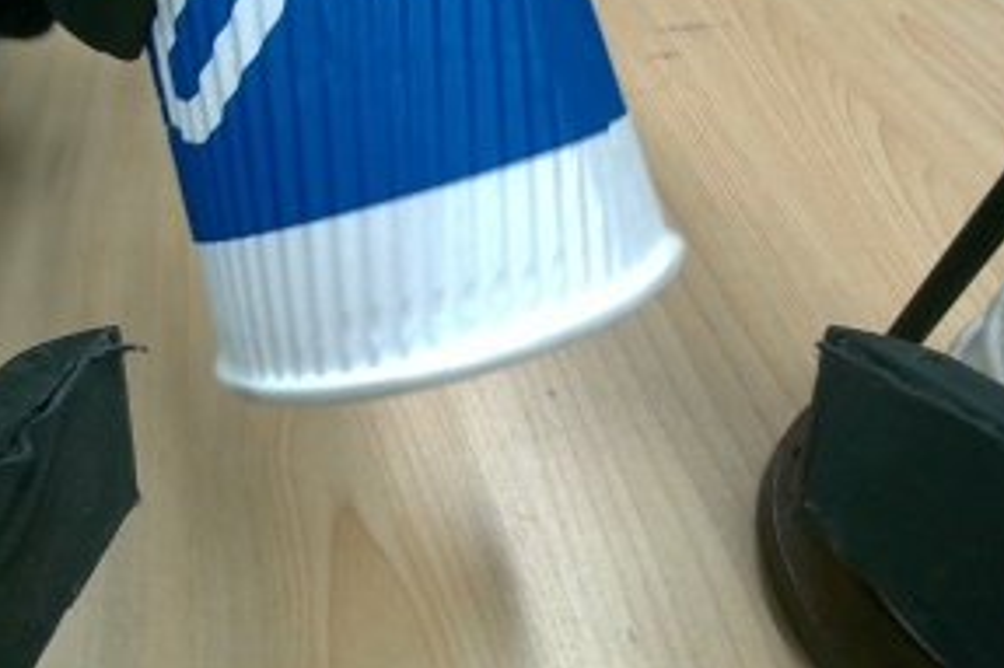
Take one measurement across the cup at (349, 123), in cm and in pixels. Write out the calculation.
Actual size ≈ 5.9 cm
Endpoints: (176, 161), (610, 68)
Size in the image = √((610 - 176)² + (161 - 68)²) = 444 px
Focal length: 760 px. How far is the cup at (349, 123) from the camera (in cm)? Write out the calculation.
Distance = focal length · actual size / size in the image = 760 · 5.9 / 444 = 10.1 cm
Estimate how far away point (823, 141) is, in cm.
29.2
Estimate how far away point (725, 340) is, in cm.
23.3
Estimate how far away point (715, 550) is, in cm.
19.1
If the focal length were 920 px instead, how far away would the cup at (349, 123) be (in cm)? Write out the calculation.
Distance = focal length · actual size / size in the image = 920 · 5.9 / 444 = 12.2 cm
